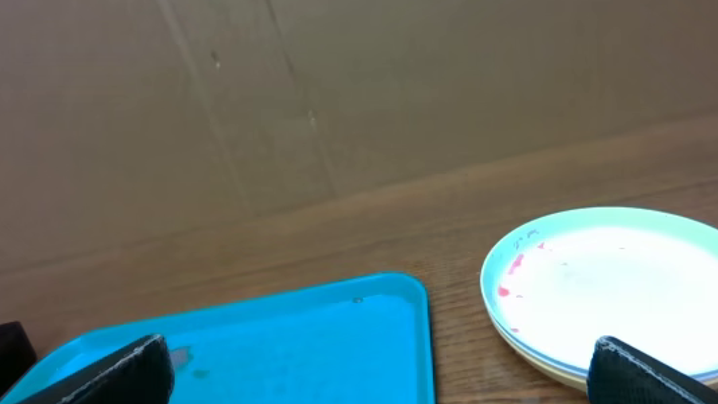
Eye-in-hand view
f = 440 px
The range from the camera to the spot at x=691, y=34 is 0.497 metres.
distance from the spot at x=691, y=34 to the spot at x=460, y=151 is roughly 0.305 metres
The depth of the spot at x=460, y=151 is 0.601 metres.
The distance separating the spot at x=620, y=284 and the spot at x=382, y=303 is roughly 0.197 metres.
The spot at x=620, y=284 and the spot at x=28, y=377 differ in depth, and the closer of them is the spot at x=620, y=284.
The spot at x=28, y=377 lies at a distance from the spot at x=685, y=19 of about 0.814 metres.
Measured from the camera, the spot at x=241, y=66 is 0.591 metres away.
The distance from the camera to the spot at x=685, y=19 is 0.492 metres.
